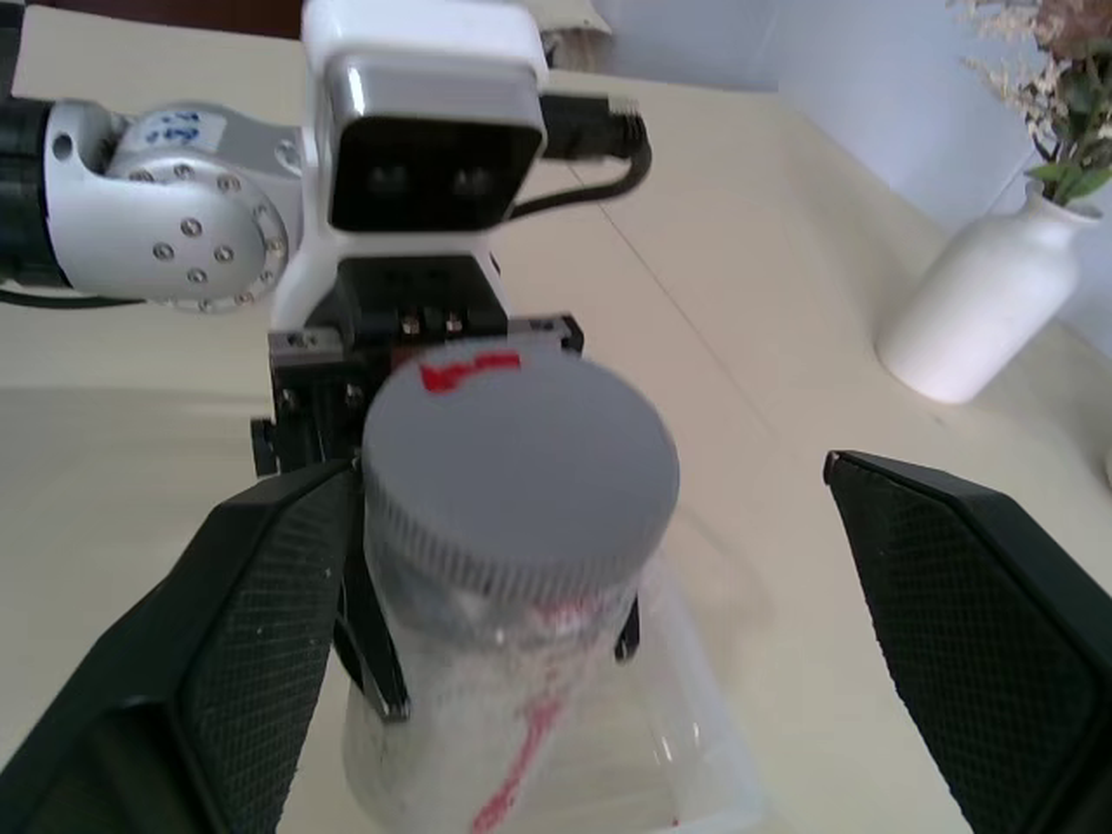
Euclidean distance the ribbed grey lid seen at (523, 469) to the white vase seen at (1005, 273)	45.1 cm
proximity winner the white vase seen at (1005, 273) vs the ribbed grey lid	The ribbed grey lid
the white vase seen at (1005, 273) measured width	7.6 cm
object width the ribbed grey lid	4.5 cm
